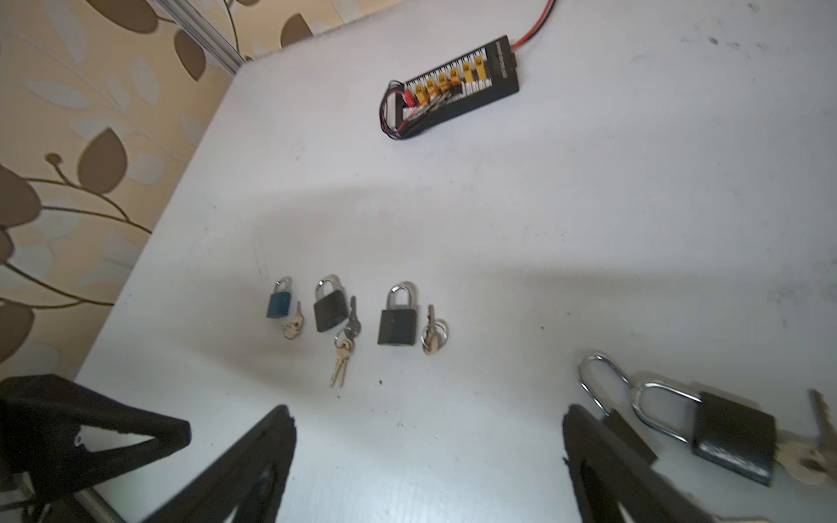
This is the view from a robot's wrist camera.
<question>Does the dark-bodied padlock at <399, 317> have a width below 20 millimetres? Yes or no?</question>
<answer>no</answer>
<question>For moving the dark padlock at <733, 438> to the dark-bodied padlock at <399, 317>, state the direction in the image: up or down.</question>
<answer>up</answer>
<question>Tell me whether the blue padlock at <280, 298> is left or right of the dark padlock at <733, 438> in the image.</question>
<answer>left</answer>
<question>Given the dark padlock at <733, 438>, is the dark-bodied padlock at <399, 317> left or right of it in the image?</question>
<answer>left</answer>
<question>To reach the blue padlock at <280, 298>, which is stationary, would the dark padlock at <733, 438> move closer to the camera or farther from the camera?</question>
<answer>farther</answer>
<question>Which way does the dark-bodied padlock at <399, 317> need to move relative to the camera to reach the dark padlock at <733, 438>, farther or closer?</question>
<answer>closer</answer>
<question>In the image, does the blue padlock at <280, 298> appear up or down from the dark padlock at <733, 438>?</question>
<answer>up</answer>
